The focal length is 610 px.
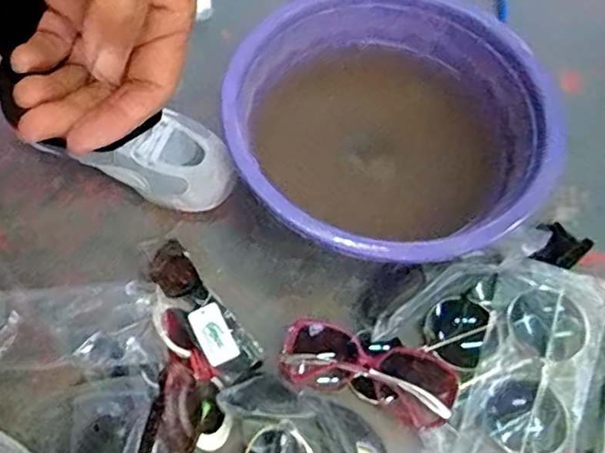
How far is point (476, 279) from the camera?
58.3 centimetres

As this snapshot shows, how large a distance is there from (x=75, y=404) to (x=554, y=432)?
395mm

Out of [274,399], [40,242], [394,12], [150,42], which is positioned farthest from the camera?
[394,12]

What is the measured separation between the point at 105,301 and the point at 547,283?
0.402 metres

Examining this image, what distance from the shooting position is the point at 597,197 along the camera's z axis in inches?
26.62

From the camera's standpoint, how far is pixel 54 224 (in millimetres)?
587

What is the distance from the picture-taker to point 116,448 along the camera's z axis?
486mm

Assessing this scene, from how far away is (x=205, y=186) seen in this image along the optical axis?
57.7 centimetres

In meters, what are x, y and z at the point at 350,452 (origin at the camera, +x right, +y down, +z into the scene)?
(0.034, 0.176, 0.504)

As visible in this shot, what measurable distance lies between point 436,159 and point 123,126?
1.540 ft

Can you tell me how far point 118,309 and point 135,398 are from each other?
0.075m

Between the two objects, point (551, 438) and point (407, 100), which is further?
point (407, 100)

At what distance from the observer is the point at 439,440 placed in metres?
0.550

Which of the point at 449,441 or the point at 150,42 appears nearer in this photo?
the point at 150,42

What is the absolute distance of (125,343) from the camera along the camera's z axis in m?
0.511

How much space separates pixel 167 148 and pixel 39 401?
0.843 feet

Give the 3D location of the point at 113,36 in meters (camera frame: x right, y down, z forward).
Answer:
(-0.065, -0.066, 0.199)

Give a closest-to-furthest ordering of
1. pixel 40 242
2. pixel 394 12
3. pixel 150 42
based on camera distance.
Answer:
pixel 150 42 → pixel 40 242 → pixel 394 12

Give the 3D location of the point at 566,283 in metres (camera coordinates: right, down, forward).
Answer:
(0.235, 0.049, 0.603)

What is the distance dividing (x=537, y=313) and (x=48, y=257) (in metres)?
0.446

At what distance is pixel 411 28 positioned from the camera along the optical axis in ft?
2.138

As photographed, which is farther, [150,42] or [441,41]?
[441,41]

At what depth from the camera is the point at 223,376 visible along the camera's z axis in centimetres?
52.9
